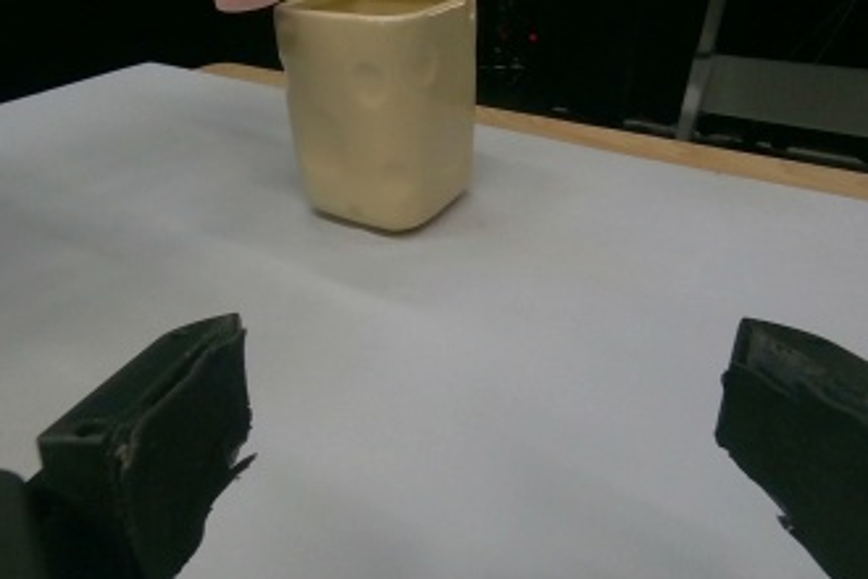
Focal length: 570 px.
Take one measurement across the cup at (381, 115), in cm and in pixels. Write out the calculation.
Actual span ≈ 9.7 cm
Opposite edges: (290, 115), (472, 115)
Span in pixels = 472 − 290 = 182 px
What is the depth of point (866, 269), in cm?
27.7
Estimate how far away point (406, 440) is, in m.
0.20
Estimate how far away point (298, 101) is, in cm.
29.0
